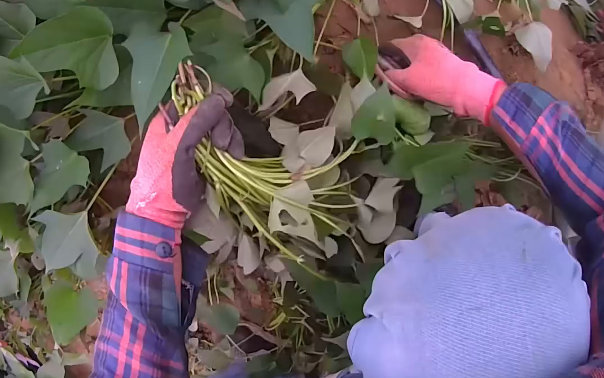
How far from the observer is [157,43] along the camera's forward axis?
28.8cm

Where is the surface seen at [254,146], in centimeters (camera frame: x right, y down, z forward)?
(-5.6, -5.2, 41.8)

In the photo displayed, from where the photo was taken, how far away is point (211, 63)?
1.070 ft

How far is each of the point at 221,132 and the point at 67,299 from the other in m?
0.313

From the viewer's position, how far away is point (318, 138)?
0.370 metres

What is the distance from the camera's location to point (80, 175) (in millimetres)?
319

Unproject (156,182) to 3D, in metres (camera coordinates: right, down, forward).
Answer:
(-0.121, -0.008, 0.276)

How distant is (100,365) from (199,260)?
165mm

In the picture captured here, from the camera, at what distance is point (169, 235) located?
29.5 cm

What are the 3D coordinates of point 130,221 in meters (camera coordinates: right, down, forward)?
(-0.151, 0.025, 0.282)

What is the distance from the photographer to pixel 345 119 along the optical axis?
363mm

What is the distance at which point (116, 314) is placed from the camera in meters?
0.263

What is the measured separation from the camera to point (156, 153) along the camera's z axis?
273 millimetres

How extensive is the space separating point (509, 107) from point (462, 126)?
0.110 metres

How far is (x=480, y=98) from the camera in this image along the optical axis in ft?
1.032
